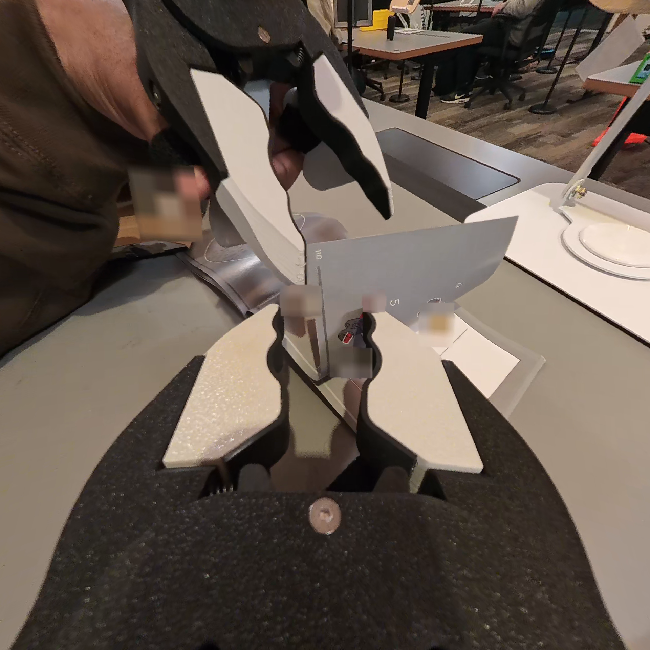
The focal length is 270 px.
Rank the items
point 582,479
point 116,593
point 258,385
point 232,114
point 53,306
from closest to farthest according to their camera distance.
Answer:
point 116,593 → point 258,385 → point 232,114 → point 582,479 → point 53,306

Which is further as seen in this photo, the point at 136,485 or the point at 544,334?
the point at 544,334

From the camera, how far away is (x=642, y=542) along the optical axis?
5.08 inches

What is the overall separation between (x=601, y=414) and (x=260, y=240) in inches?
8.71

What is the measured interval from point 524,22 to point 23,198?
4.04 metres

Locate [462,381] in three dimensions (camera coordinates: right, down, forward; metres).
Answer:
(0.043, 0.018, 0.086)

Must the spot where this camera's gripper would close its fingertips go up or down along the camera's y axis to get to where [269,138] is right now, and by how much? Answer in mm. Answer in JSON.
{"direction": "up", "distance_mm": 75}

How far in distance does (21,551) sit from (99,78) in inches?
9.50

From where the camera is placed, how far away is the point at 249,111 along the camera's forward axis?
0.12 metres

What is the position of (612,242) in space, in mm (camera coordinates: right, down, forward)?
(258, -74, 245)

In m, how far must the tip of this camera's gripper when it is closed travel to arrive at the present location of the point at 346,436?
0.08

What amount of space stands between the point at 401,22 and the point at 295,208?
9.821ft

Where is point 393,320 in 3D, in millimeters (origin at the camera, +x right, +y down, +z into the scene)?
(29, -2, 115)

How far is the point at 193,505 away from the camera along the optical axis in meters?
0.05

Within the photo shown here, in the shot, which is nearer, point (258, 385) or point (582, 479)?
point (258, 385)

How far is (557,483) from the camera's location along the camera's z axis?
146 millimetres

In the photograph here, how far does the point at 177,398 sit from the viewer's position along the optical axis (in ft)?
0.25

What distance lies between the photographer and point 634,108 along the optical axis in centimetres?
23.8

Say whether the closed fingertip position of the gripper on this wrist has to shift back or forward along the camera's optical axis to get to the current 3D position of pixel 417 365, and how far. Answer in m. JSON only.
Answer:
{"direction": "back", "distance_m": 0.053}

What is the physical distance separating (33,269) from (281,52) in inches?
8.50

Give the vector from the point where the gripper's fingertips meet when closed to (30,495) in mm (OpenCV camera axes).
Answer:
(-171, 108, 15)

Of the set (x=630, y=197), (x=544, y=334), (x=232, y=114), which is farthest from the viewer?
(x=630, y=197)

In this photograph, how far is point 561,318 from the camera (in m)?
0.21

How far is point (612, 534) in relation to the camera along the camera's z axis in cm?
13.2

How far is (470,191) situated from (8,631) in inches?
19.31

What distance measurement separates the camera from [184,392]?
79 millimetres

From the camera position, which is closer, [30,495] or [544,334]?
[30,495]
